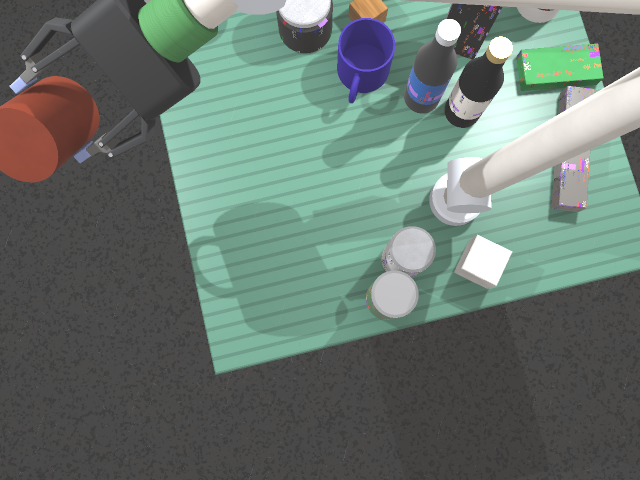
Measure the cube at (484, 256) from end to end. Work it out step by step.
Actual span ≈ 6.7 cm
Opposite edges: (473, 281), (492, 242)
Apparent span = √((492 − 473)² + (281 − 242)²) = 43 px
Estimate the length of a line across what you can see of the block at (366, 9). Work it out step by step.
Actual span ≈ 6.1 cm
Opposite edges: (349, 9), (387, 11)
Apparent span = √((387 − 349)² + (11 − 9)²) = 38 px
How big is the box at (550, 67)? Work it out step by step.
Actual span ≈ 13.1 cm
Opposite edges: (518, 70), (600, 64)
Apparent span = √((600 − 518)² + (70 − 64)²) = 82 px
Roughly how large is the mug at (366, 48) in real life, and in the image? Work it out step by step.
Actual span ≈ 11.4 cm
Opposite edges: (366, 18), (366, 92)
Apparent span = 92 − 18 = 74 px
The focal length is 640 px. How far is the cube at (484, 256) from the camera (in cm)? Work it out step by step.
Depth = focal length × actual span ÷ apparent span = 640 × 6.7 ÷ 43 = 99.7 cm
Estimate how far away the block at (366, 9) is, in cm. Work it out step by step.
Depth = focal length × actual span ÷ apparent span = 640 × 6.1 ÷ 38 = 102.7 cm
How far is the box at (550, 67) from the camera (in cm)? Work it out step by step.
Depth = focal length × actual span ÷ apparent span = 640 × 13.1 ÷ 82 = 102.2 cm
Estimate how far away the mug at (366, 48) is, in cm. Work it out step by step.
Depth = focal length × actual span ÷ apparent span = 640 × 11.4 ÷ 74 = 98.6 cm
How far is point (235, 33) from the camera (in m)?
1.08
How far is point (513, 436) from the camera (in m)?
1.62
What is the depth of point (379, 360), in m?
1.65
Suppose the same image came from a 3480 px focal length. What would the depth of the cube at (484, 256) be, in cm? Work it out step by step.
Depth = focal length × actual span ÷ apparent span = 3480 × 6.7 ÷ 43 = 542.2 cm
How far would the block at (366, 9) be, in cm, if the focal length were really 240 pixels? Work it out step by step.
Depth = focal length × actual span ÷ apparent span = 240 × 6.1 ÷ 38 = 38.5 cm
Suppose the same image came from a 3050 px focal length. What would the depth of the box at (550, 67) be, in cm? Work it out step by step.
Depth = focal length × actual span ÷ apparent span = 3050 × 13.1 ÷ 82 = 487.3 cm
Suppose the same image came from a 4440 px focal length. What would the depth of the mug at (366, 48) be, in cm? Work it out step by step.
Depth = focal length × actual span ÷ apparent span = 4440 × 11.4 ÷ 74 = 684.0 cm
